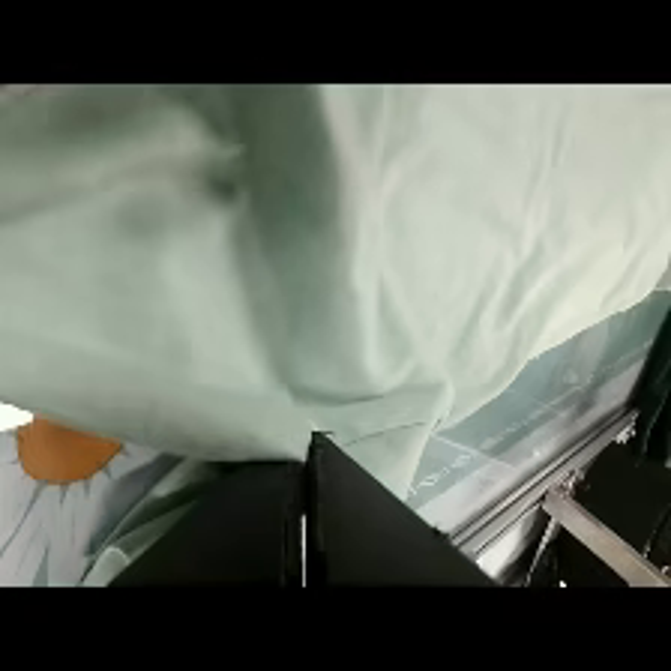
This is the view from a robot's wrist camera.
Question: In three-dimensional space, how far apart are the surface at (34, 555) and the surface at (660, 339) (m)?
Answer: 0.645 m

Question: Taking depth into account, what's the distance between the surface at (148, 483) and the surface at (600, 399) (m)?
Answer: 0.497 m

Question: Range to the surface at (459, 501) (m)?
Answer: 0.462 m

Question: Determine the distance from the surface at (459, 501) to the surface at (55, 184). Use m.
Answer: 0.362 m

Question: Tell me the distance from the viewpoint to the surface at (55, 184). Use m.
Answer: 0.164 m

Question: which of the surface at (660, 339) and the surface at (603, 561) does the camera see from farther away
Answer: The surface at (660, 339)

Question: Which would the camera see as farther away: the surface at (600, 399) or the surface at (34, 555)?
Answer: The surface at (600, 399)

